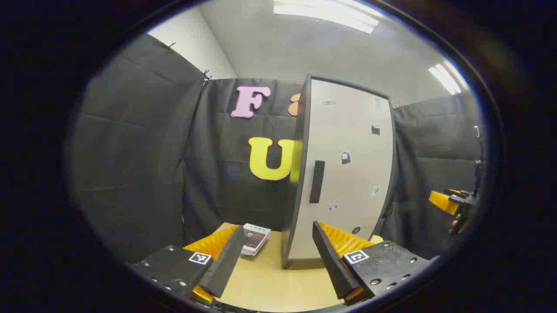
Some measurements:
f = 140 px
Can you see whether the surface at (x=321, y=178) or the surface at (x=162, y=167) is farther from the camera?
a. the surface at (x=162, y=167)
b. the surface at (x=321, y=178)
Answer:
a.
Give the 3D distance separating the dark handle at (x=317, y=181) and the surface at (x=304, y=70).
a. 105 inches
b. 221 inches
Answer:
a.
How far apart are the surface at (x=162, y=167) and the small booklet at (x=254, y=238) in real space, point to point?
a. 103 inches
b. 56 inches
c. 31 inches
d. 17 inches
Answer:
c.
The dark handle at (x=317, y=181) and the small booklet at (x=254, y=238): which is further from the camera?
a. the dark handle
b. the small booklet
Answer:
b.
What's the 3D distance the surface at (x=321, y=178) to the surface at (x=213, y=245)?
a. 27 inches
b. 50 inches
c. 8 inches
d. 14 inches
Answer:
d.
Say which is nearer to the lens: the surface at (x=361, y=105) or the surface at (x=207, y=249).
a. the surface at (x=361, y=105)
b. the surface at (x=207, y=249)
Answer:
b.
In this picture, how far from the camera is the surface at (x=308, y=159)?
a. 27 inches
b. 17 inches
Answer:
b.
